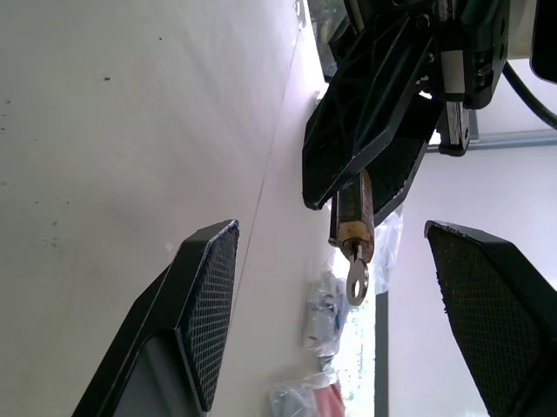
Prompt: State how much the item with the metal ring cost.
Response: Can't tell from the photo.

Prompt: Distance of the point at (x=356, y=276) from camera < 21 cm?
Response: yes

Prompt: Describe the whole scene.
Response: Two black gripper fingers with textured pads frame the view over a pale, slightly marked surface. Between and above them, another black mechanism holds a worn brownish piece with a metal ring at its end. Clear plastic bags and a bright area are in the background, beside a white wall.

Prompt: what is distance between the point at (x=356, y=276) and the point at (x=239, y=84)
Reply in plain English.
Response: Going straight from the point at (x=356, y=276) to the point at (x=239, y=84) covers 26.1 cm.

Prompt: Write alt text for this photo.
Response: A black mechanical gripper holds a worn brownish item with a metal ring end, seen between two textured gripper fingers.

